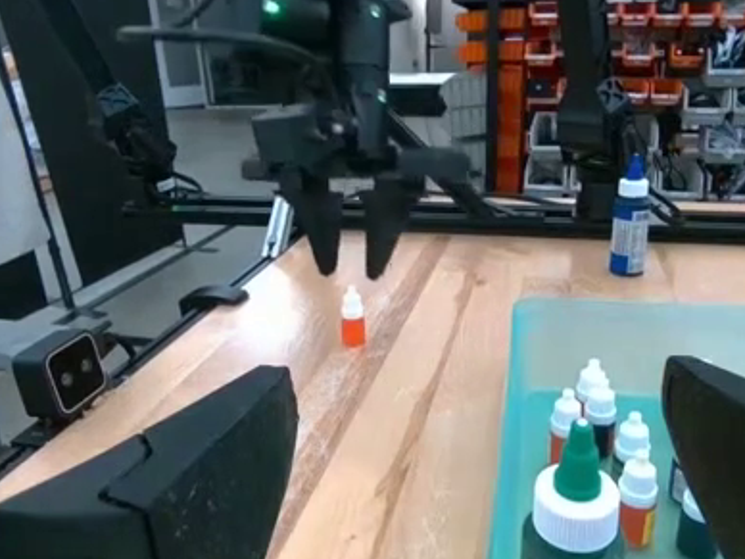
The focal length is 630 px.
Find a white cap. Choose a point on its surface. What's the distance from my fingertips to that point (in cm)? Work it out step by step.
Where the fingertips would meet: pixel (480, 380), depth ≈ 10.9 cm
White cap: pixel (640, 479), depth ≈ 28.9 cm
Forward = object depth - fingertip depth = 28.9 - 10.9 = 18.0 cm
Right of the fingertips ≈ 9.2 cm
Down from the fingertips ≈ 7.7 cm
Distance = √(forward² + right² + down²) = √(18.0² + 9.2² + 7.7²) = 21.6 cm
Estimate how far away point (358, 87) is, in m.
0.431
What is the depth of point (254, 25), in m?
0.387
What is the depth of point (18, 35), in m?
2.211
